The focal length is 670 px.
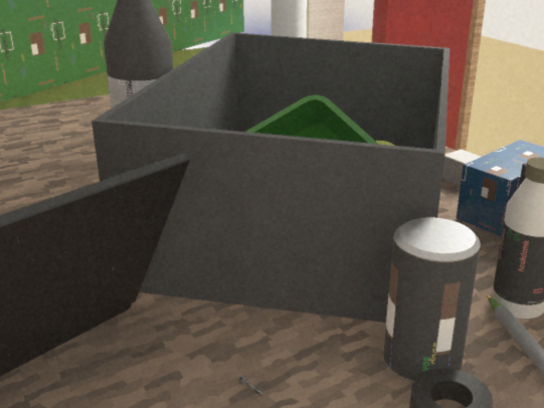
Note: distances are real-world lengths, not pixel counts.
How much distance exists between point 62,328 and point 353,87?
0.53 metres

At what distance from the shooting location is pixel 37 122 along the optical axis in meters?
1.11

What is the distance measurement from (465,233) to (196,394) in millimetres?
243

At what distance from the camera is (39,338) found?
0.55 metres

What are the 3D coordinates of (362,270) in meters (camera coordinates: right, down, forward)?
(0.080, 0.059, 0.586)

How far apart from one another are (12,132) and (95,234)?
2.142ft

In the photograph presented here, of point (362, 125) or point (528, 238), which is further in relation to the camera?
point (362, 125)

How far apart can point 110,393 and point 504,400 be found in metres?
0.31

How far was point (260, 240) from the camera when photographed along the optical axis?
1.965 feet

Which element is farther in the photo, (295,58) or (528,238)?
(295,58)

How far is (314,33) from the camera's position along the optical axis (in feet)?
7.12

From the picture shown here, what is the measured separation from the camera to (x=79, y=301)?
0.55 metres

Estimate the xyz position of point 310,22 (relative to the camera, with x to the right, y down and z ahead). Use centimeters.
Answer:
(12.4, -58.2, 214.8)

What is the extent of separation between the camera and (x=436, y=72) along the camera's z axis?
2.897 feet

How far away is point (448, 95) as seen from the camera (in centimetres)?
231.1

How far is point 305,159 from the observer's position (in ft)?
1.82

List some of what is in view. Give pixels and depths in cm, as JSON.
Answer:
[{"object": "bottle", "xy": [530, 240], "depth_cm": 57.1}, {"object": "can", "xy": [429, 295], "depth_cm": 48.6}]
